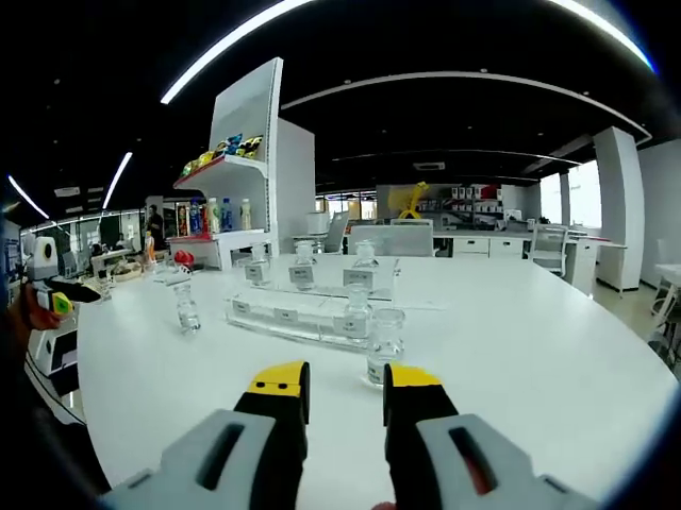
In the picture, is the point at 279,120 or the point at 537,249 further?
the point at 279,120

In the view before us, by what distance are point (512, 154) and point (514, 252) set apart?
3.45 meters

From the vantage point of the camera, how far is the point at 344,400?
0.21 meters

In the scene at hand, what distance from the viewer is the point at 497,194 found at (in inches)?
178.76

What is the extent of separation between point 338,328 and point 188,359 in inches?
10.00

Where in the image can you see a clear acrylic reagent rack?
[291,316]

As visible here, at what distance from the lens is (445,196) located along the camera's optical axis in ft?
17.47

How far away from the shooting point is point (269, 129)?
1.08 meters

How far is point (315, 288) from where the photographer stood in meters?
0.39

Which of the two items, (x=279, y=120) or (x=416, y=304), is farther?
(x=279, y=120)

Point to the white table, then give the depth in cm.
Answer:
(532, 340), 25.9 cm

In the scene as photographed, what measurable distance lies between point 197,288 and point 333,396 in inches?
25.73

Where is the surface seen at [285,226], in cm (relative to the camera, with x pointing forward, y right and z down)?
(301.3, -88.1, -40.2)

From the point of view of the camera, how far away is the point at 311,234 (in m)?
2.85

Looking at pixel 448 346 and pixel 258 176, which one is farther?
pixel 258 176

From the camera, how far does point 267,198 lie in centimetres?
113.8

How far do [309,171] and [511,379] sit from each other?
378.7cm

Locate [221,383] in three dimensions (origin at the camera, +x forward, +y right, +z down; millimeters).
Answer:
(223, -166, 167)

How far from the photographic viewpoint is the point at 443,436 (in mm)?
46
